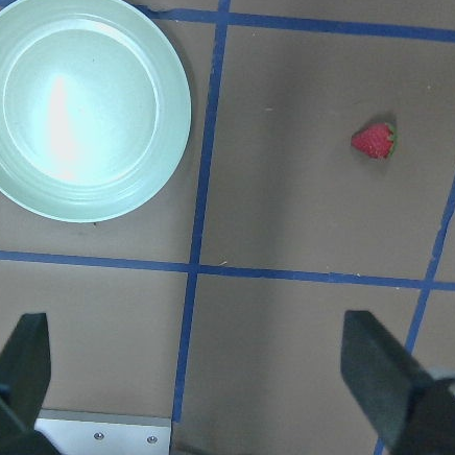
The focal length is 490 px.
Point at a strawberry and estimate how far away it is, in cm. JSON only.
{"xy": [375, 141], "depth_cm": 41.8}
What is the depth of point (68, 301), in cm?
50.1
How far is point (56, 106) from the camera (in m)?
0.431
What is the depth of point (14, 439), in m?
0.080
